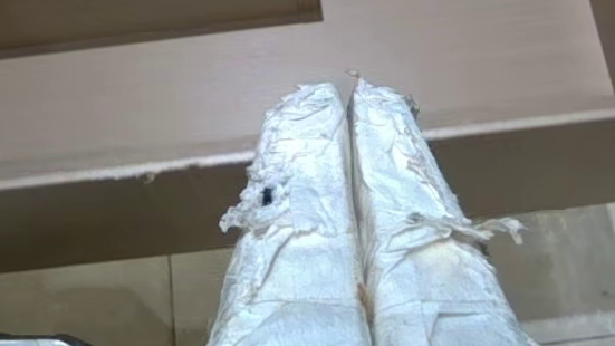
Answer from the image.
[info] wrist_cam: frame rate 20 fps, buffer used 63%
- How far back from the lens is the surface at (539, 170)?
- about 48.5 centimeters
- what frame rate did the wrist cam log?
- the wrist cam logged a frame rate of 20 fps.
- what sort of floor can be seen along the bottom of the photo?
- it's a tiled floor in a dull beige colour.
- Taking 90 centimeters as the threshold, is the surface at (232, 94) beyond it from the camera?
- no
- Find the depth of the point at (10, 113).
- about 63.3 centimeters
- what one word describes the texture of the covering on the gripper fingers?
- wrinkled
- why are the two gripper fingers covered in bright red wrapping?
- the wrapping is white, not red
